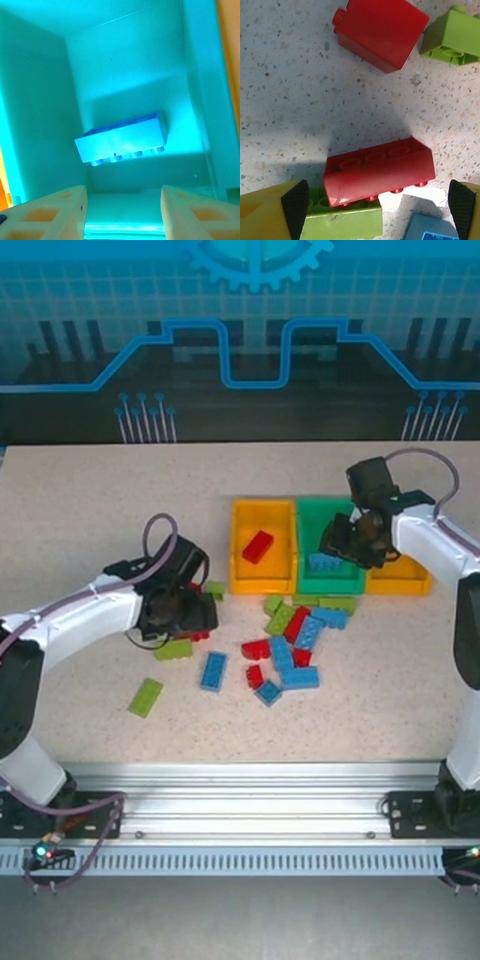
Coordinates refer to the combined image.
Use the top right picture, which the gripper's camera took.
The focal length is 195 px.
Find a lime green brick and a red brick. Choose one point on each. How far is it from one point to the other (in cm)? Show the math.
Lime green brick: pixel (341, 218), depth ≈ 11.0 cm
Red brick: pixel (379, 170), depth ≈ 11.0 cm
Offset in the image plane ≈ 3.4 cm
Depth offset = 11.0 - 11.0 = 0.0 cm
Distance = √(offset in the image plane² + depth offset²) = √(3.4² + 0.0²) = 3.4 cm
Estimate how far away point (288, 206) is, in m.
0.07
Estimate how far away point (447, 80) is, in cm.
14.1
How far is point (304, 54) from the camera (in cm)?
12.3
